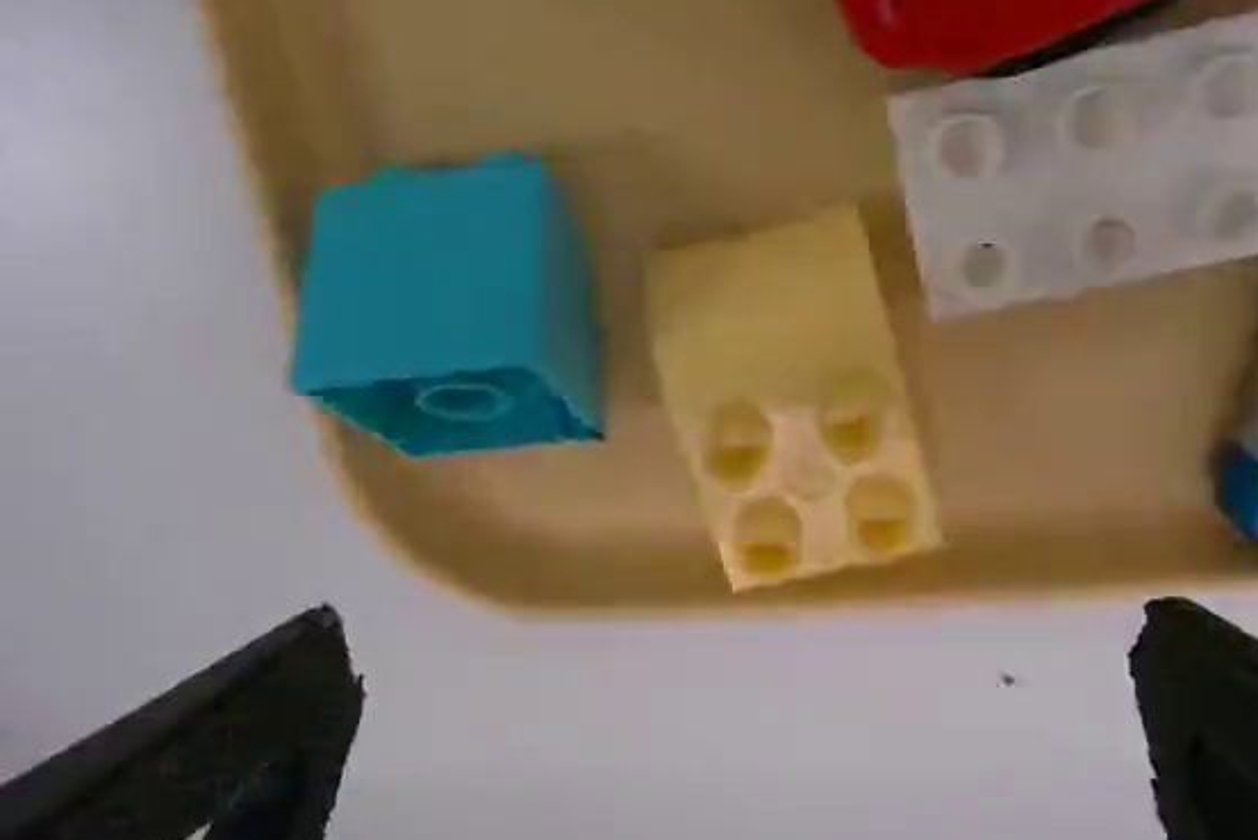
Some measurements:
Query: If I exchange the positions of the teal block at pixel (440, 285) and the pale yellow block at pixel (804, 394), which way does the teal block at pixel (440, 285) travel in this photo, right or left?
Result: Right.
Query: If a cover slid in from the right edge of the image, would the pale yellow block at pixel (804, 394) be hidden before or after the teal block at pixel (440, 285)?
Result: Before.
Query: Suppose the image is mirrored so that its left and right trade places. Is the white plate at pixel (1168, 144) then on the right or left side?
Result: Left.
